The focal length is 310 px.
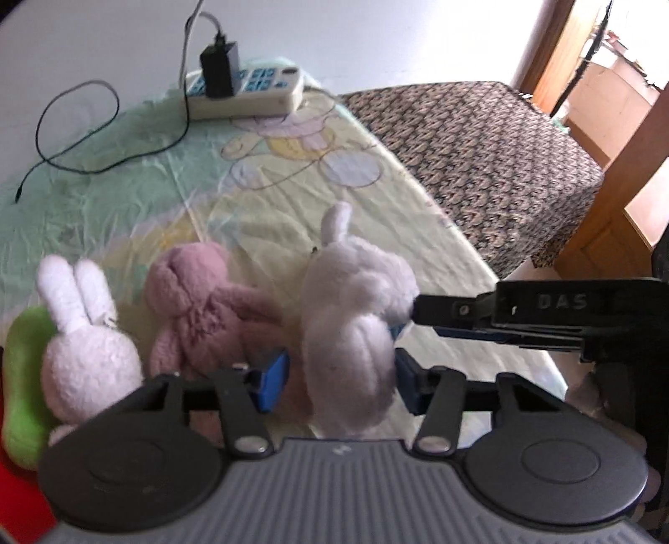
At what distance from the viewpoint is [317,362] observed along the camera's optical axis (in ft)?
0.409

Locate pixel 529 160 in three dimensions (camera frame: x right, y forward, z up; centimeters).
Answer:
(43.8, 59.1, 26.9)

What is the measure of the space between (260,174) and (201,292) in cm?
16.5

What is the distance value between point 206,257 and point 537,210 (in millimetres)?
588

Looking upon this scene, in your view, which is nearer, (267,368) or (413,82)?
(267,368)

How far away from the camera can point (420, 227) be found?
11.28 inches

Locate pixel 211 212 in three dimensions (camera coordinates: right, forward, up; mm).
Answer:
(-126, 276, 60)

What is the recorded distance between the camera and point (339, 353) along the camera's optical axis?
0.120 m

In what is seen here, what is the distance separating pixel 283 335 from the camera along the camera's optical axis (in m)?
0.197

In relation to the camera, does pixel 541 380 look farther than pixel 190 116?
No

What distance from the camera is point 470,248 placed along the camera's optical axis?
11.14 inches

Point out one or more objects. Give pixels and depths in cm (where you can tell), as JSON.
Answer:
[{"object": "bed", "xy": [259, 201], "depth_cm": 28.6}, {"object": "pink bunny", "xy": [196, 301], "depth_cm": 18.6}, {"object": "white bunny", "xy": [355, 318]}]

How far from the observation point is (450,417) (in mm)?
69

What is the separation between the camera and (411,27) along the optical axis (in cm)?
52.0

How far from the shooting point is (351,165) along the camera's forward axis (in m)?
0.319

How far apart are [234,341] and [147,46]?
1.565ft

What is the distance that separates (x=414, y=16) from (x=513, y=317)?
713 mm

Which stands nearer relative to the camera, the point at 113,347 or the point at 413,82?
the point at 113,347
